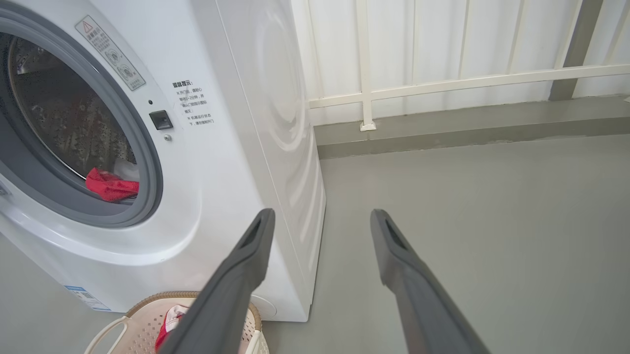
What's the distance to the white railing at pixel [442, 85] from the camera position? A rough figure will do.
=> Approx. 107 cm
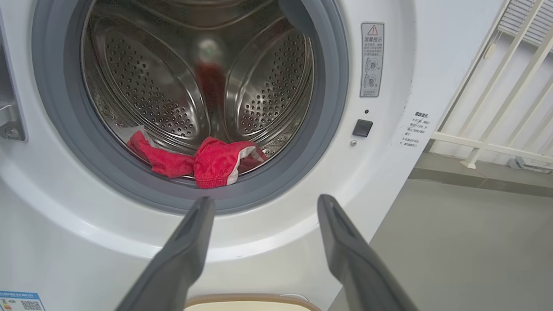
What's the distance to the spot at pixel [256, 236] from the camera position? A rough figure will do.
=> Approx. 41 cm
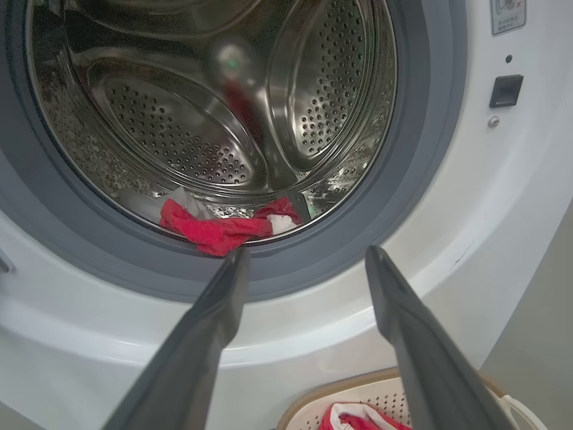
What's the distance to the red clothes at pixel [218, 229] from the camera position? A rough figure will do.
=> Approx. 31 cm
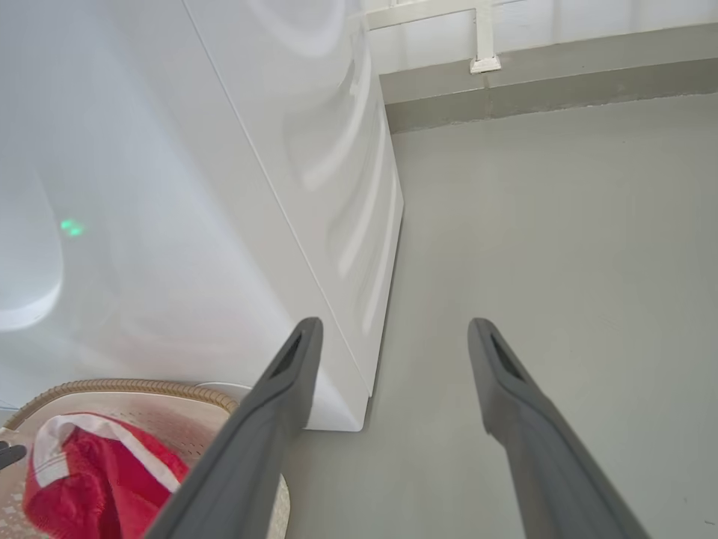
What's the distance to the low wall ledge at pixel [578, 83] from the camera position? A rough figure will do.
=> Approx. 83 cm
